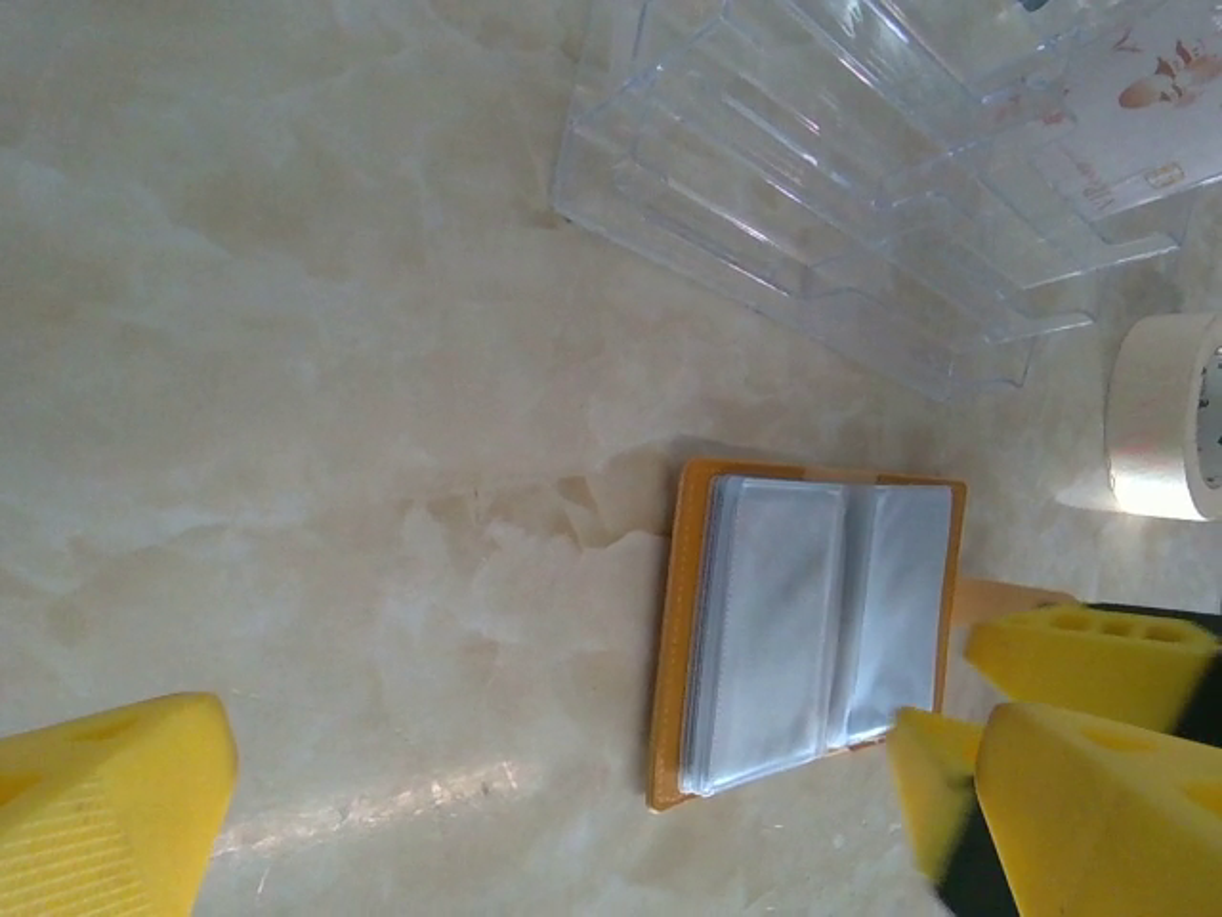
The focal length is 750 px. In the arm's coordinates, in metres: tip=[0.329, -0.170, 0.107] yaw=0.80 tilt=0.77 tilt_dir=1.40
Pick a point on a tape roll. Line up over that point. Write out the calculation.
Tape roll: at (1165, 423)
Spot straight below the gripper: (343, 602)
Gap right in the image ≈ 0.416 m
Gap up in the image ≈ 0.043 m
Image right, in the arm's axes = (cos(yaw), sin(yaw)) = (cos(0.80), sin(0.80)) = (0.697, 0.717)
Image up, in the arm's axes = (-sin(yaw), cos(yaw)) = (-0.717, 0.697)
Move = gap right * image right + gap up * image up = 0.416 * (0.697, 0.717) + 0.043 * (-0.717, 0.697) = (0.259, 0.328) m
Target = tip + move = (0.329, -0.170) + (0.259, 0.328) = (0.588, 0.158) m
Distance to move = sqrt(0.259^2 + 0.328^2) = 0.418 m
Already lined up (within 0.02 m)? 0.418 >= 0.02, so no
